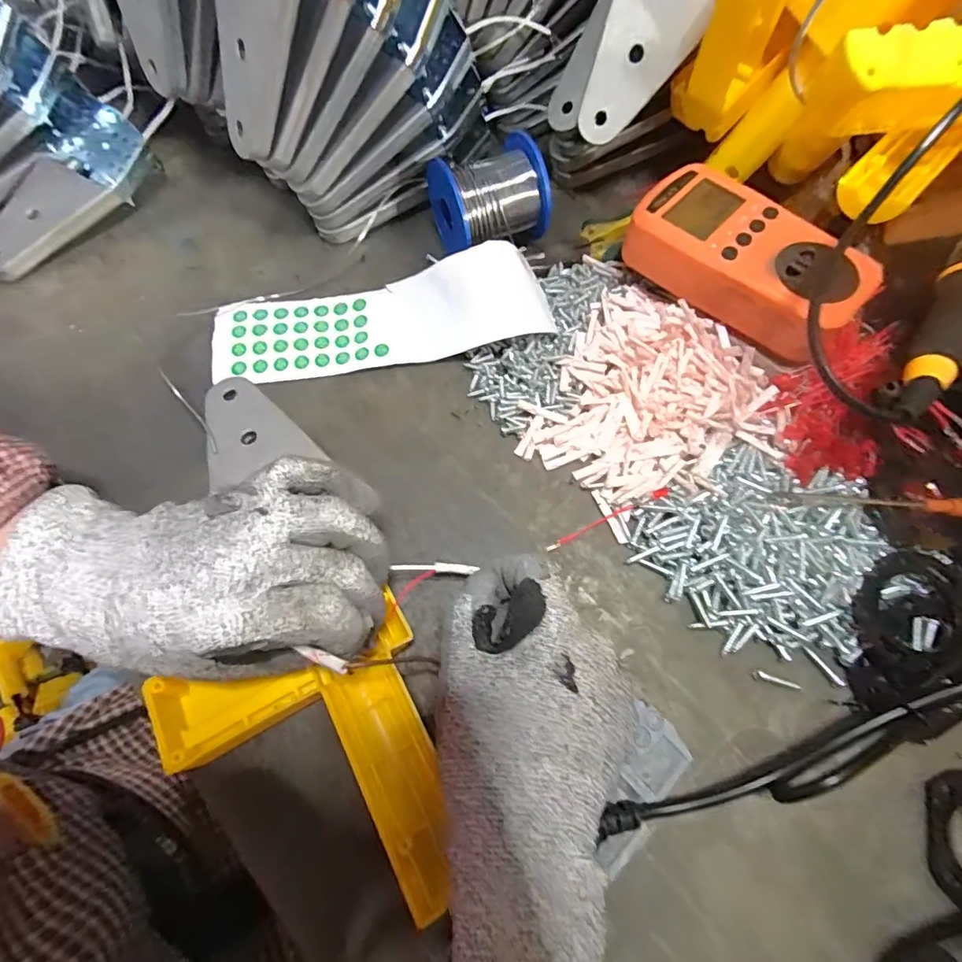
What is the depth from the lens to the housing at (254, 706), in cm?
22.3
